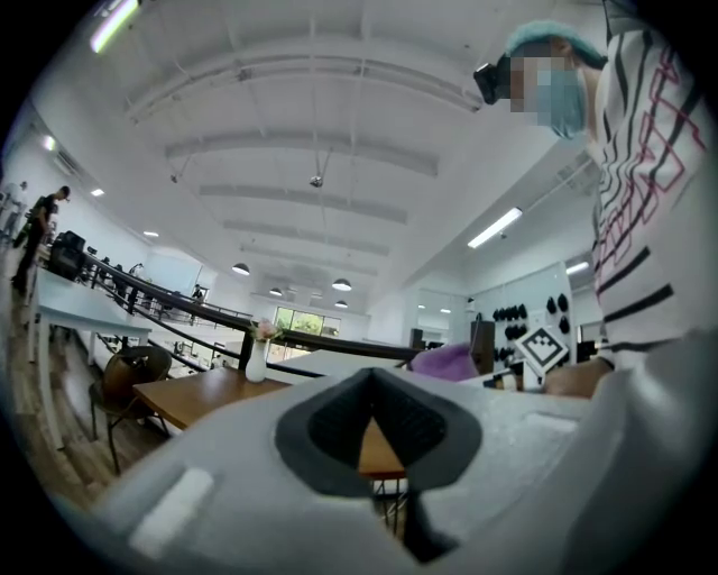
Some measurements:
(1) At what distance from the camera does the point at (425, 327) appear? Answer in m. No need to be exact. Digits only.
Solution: 4.27
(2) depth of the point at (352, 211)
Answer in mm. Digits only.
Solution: 3961
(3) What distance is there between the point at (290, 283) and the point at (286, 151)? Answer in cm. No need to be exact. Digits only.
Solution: 524
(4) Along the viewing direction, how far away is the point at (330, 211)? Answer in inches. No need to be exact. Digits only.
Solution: 164
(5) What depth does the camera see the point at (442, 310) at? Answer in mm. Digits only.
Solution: 4424
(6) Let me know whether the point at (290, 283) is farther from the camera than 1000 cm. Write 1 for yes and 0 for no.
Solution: 0
